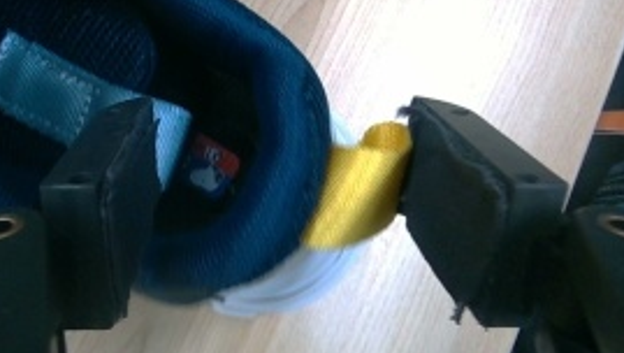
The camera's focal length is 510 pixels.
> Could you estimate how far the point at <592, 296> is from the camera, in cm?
6.8 cm
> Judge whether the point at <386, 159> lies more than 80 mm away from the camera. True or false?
true
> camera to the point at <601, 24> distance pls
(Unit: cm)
21.9 cm
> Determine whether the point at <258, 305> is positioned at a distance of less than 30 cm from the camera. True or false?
true
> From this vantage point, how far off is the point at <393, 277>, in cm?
19.4 cm
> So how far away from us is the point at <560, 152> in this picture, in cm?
21.1 cm
